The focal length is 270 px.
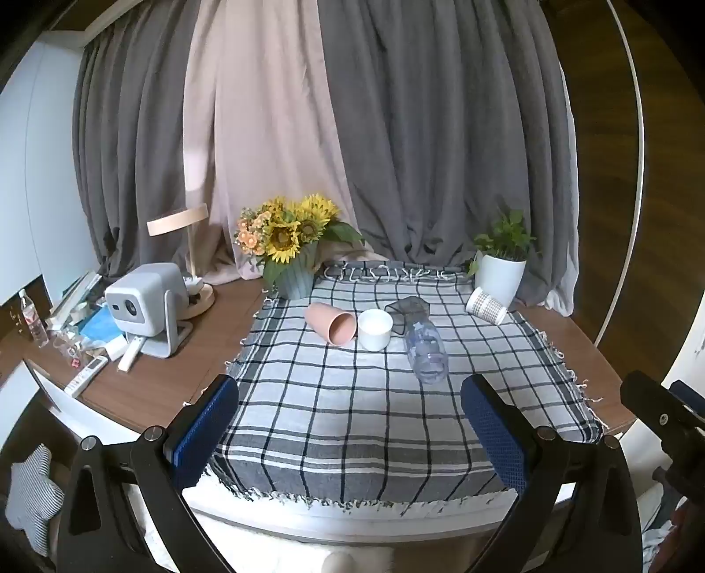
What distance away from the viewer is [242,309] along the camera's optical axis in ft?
2.260

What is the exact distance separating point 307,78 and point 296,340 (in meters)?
0.672

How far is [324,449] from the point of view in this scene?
0.340m

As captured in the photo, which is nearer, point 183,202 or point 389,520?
point 389,520

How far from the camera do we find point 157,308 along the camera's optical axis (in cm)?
45.7

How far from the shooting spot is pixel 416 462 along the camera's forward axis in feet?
1.035

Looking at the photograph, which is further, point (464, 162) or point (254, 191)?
point (254, 191)

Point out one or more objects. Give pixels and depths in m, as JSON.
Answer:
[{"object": "white plant pot", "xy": [500, 275], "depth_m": 0.593}, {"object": "grey-and-white checked cloth", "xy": [352, 418], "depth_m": 0.391}]

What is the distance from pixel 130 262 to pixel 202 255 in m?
0.378

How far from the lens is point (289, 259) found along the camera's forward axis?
1.915 feet

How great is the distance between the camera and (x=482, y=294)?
1.993 ft

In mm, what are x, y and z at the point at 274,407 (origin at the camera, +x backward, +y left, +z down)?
(-407, 122, 178)

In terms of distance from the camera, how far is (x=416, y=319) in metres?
0.563

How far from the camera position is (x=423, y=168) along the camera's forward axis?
2.174 ft

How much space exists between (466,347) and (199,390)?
542 millimetres

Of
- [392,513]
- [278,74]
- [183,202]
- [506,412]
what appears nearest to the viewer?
[506,412]

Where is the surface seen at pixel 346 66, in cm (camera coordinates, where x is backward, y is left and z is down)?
(-52.6, 0.9, -62.2)

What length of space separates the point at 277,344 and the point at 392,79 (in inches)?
27.78
